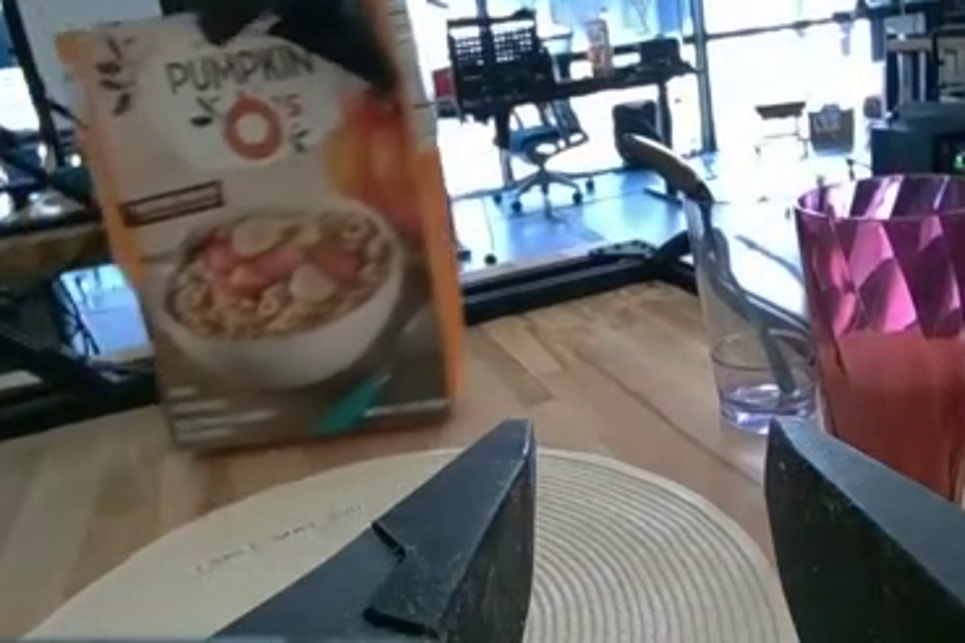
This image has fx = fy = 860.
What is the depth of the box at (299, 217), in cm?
52.6
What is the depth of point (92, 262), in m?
1.764
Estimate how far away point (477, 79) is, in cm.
435.6
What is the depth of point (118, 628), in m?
0.411
